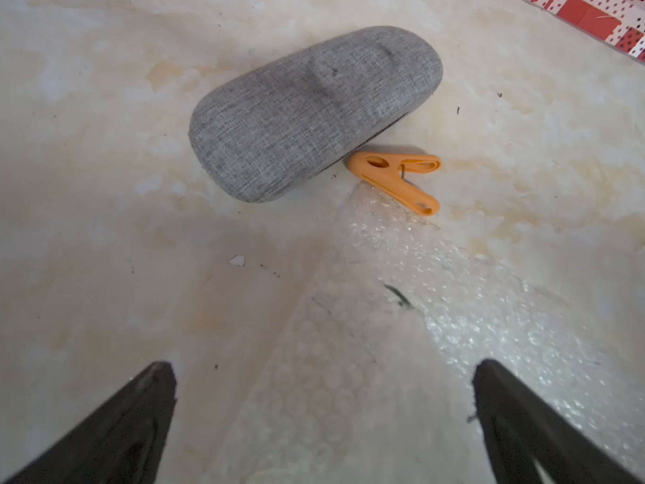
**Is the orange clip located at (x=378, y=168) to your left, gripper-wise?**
No.

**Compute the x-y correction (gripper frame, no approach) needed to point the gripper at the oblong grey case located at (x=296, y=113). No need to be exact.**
To center the oblong grey case located at (x=296, y=113) on the tool axis, the gripper moves 0.01 m to the left and 0.05 m up.

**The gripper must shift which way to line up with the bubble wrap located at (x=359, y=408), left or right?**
Hmm, right.

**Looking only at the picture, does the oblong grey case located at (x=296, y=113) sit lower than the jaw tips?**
No.

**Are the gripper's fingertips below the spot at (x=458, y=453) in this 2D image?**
No.

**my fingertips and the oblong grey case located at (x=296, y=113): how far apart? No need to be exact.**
0.11 m, roughly.

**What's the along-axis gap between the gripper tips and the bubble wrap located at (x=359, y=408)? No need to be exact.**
0.03 m or so.

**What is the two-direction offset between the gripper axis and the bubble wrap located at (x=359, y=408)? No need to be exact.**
The sideways and vertical offset from the gripper's axis to the bubble wrap located at (x=359, y=408) is 0.02 m to the right and 0.06 m down.

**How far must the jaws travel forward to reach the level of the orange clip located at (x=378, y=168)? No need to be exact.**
The orange clip located at (x=378, y=168) is 0.11 m ahead.

